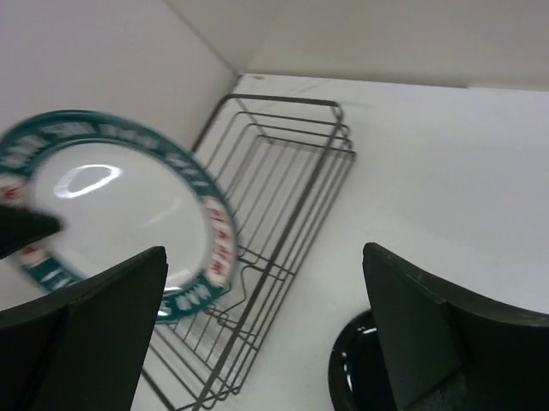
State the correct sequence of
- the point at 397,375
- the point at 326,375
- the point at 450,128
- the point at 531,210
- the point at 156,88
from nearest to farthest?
the point at 397,375
the point at 531,210
the point at 326,375
the point at 450,128
the point at 156,88

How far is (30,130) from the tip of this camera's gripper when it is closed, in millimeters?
205

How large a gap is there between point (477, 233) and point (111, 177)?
0.37 metres

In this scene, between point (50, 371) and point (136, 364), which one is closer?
point (50, 371)

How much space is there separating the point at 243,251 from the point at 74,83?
1.382 ft

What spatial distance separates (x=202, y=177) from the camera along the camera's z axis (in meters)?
0.25

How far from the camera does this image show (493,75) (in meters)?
0.41

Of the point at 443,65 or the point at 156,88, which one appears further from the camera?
the point at 156,88

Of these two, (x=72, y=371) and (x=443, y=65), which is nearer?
(x=72, y=371)

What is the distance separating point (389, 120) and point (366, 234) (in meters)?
0.18

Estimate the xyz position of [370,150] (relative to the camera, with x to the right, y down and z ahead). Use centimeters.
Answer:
(13.6, -8.4, 49.0)

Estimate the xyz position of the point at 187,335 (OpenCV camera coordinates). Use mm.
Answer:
(-142, 205, 542)

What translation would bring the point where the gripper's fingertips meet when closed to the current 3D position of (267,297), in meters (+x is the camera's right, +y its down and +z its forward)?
(-0.007, 0.107, 0.329)

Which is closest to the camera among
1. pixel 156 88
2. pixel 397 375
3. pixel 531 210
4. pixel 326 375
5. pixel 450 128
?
pixel 397 375

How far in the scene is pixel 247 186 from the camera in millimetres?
602

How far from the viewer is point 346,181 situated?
49.1 centimetres

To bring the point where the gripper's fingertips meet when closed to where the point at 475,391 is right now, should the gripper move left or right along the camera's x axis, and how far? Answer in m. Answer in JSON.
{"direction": "right", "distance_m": 0.045}

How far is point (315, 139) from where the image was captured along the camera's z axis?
0.56 m

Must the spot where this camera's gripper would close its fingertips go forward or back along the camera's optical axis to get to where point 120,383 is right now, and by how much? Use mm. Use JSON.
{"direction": "back", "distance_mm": 45}

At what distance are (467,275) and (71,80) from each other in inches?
26.55

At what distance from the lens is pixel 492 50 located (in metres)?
0.38

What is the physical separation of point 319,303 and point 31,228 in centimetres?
32.4

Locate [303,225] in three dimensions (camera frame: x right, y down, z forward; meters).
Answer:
(0.040, 0.026, 0.497)

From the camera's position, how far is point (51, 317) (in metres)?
0.07

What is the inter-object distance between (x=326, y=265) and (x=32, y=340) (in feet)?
1.34

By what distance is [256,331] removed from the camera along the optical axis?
0.48 metres

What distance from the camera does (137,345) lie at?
116 mm
